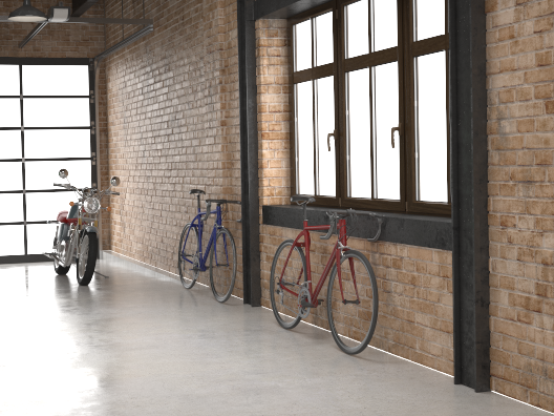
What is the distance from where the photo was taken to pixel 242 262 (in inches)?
337

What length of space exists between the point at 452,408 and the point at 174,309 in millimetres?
3830

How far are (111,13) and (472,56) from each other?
366 inches

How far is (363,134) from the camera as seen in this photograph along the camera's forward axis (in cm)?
710

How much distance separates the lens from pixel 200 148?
985cm

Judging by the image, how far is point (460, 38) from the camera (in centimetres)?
532

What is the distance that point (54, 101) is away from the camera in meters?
13.8

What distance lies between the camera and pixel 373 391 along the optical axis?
5286 millimetres

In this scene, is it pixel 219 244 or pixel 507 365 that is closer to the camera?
pixel 507 365

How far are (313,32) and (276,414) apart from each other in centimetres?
396

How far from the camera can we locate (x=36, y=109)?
1375 cm

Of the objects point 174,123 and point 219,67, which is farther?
point 174,123

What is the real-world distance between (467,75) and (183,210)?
575 centimetres

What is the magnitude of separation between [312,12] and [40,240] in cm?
749

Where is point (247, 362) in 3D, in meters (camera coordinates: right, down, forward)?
(-0.20, 1.00, 6.04)

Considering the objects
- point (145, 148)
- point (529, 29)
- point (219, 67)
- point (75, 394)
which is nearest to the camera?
point (529, 29)

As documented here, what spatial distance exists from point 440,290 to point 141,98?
7.23 m

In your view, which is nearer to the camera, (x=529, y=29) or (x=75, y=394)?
(x=529, y=29)

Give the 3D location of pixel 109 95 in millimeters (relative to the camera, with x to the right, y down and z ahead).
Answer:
(-2521, -1703, 13833)

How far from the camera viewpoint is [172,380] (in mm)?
5542

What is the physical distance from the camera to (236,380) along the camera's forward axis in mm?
5542

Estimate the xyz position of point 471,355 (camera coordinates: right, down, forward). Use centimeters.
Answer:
(108, 82, 534)

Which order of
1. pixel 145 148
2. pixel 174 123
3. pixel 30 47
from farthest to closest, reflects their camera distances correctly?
pixel 30 47 → pixel 145 148 → pixel 174 123
